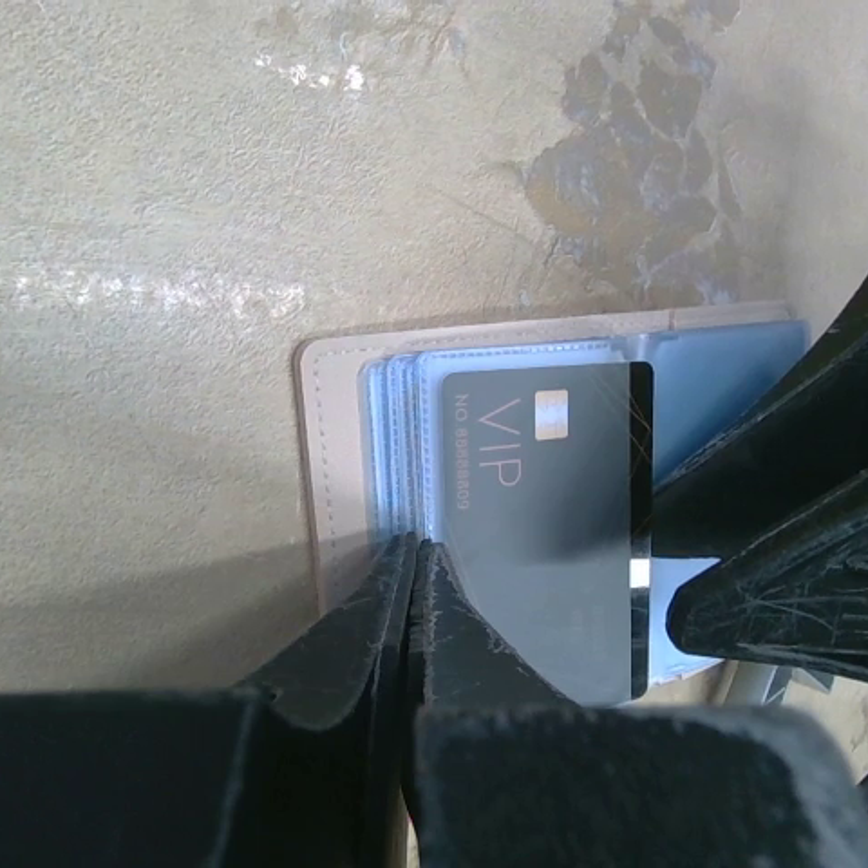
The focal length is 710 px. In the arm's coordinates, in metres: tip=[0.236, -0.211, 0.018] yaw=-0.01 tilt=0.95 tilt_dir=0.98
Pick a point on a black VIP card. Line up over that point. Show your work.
Black VIP card: pixel (545, 510)
Going straight down, the gripper lands at: (393, 548)
Gap right in the image ≈ 0.031 m
Gap up in the image ≈ 0.007 m
Image right, in the arm's axes = (cos(yaw), sin(yaw)) = (cos(-0.01), sin(-0.01)) = (1.000, -0.010)
Image up, in the arm's axes = (-sin(yaw), cos(yaw)) = (0.010, 1.000)
Move = gap right × image right + gap up × image up = 0.031 × (1.000, -0.010) + 0.007 × (0.010, 1.000) = (0.031, 0.007) m
Goal = tip + move = (0.236, -0.211) + (0.031, 0.007) = (0.267, -0.204) m
Distance to move = √(0.031² + 0.007²) = 0.032 m
Lined up already (within 0.02 m)? 0.032 ≥ 0.02, so no
